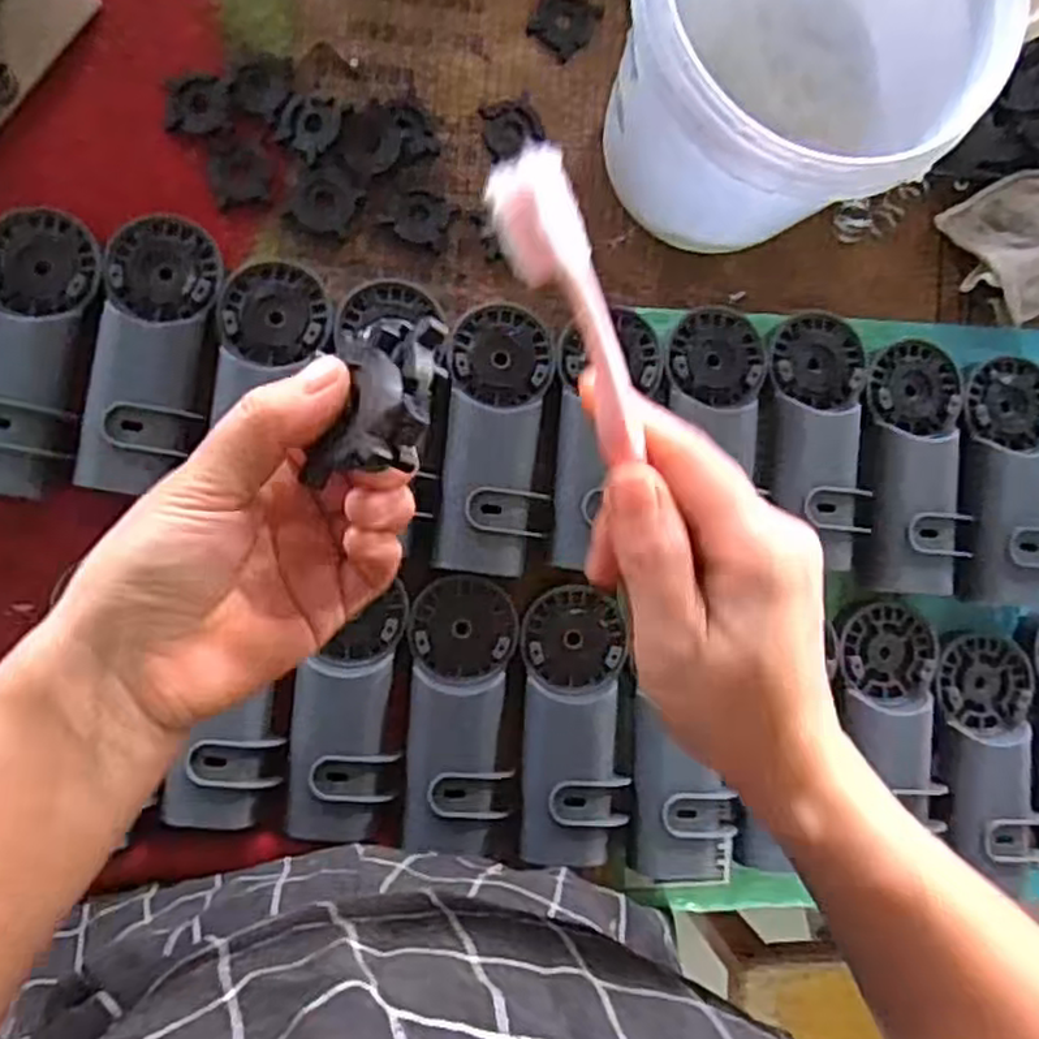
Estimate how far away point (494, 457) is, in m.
0.497
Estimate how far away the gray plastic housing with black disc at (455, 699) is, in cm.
50.3
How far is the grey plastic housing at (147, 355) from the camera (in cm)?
50.0
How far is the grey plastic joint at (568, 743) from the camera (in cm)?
51.0
